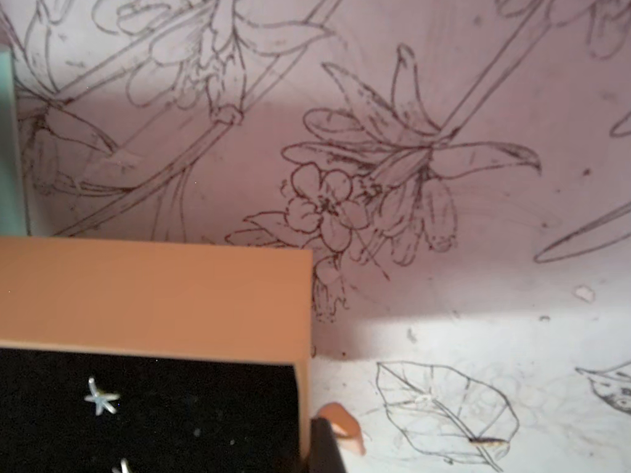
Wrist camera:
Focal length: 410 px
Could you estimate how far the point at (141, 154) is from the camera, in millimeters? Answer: 103
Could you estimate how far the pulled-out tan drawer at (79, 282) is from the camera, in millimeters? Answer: 84
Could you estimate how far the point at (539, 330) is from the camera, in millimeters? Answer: 106
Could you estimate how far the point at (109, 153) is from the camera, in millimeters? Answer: 104
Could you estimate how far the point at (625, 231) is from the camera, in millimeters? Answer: 91
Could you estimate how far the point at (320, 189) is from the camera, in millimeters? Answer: 99
